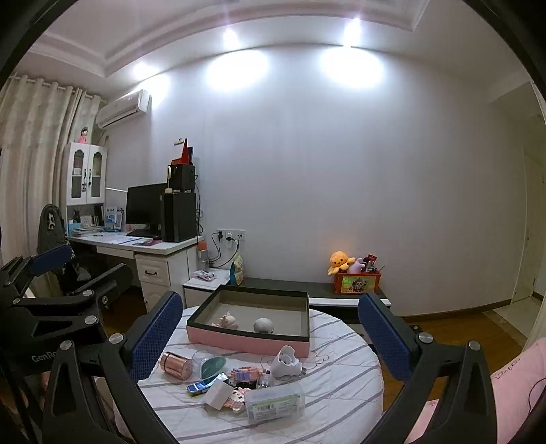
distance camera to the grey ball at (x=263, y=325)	16.4 in
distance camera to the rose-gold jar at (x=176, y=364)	11.9 in
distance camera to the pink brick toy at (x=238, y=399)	10.0 in
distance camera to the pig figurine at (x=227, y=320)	18.4 in
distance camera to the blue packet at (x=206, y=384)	11.4 in
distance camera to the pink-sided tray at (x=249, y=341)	15.9 in
